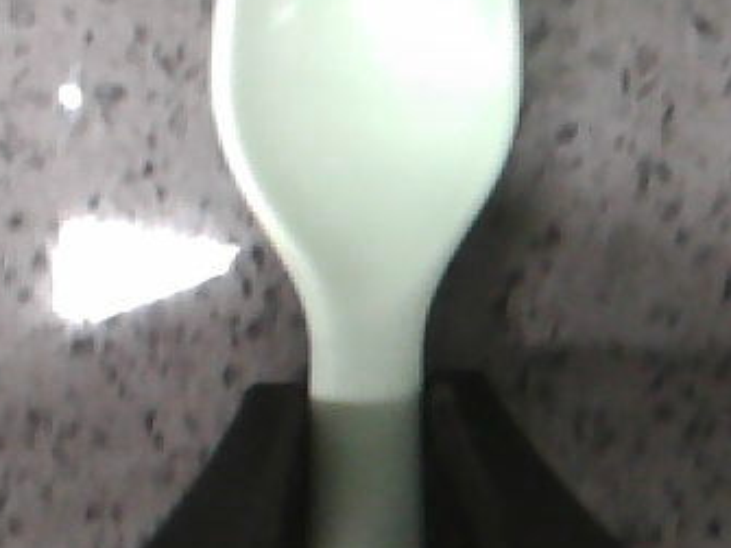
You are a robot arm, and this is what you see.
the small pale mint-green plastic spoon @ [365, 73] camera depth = 0.113 m.
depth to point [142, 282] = 0.127 m.
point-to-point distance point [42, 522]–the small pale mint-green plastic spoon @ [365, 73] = 0.068 m.
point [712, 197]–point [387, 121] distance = 0.040 m.
